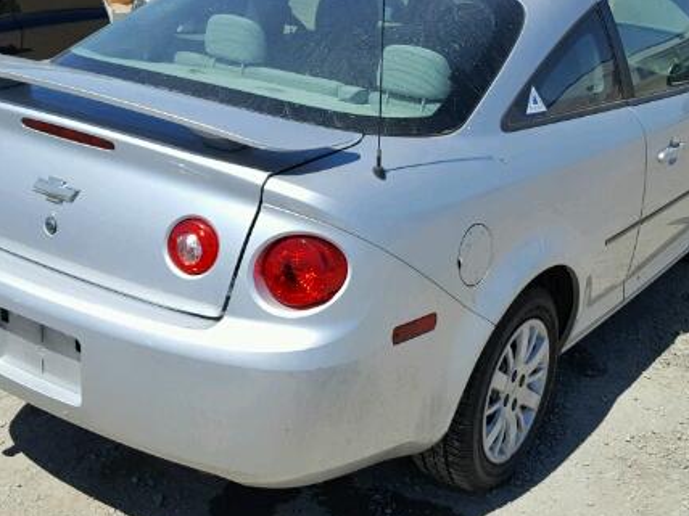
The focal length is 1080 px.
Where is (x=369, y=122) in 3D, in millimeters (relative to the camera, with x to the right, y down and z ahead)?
(70, -379, 3029)

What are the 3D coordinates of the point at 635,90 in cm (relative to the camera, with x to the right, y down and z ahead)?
(105, -60, 388)

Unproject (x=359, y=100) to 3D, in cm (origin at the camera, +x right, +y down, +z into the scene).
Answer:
(4, -46, 316)

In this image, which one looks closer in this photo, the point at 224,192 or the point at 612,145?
the point at 224,192

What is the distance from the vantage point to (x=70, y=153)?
9.41 ft

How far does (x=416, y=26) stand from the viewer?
11.1 feet

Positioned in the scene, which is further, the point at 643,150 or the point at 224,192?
the point at 643,150

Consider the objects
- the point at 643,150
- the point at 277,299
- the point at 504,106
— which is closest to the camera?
the point at 277,299

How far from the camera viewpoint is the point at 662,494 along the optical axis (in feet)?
11.3

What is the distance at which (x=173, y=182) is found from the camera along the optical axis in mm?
2702

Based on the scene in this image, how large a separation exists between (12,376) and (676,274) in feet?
11.1

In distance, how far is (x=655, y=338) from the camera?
4.54 metres

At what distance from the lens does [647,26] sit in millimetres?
4146

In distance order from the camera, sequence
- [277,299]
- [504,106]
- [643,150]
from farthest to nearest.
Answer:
[643,150], [504,106], [277,299]

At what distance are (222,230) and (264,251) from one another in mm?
117

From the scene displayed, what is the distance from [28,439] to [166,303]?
1191 millimetres

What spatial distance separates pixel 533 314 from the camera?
332 cm

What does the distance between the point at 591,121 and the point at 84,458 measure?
1.99 meters

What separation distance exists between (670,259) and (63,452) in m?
2.49

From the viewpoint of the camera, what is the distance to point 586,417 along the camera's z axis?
3886 mm

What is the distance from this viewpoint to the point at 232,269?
8.59 feet

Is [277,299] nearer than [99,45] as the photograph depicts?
Yes

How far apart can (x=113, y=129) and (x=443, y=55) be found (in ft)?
3.42
